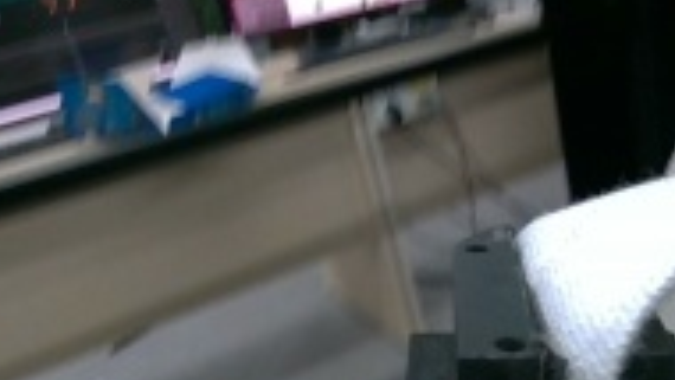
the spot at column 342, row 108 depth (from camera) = 1.808 m
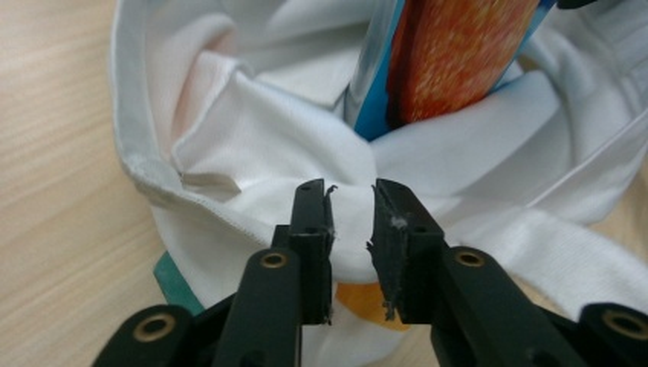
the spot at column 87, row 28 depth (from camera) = 0.216 m
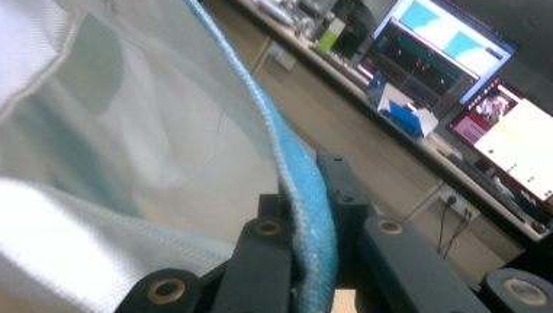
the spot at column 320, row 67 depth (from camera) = 1.685 m
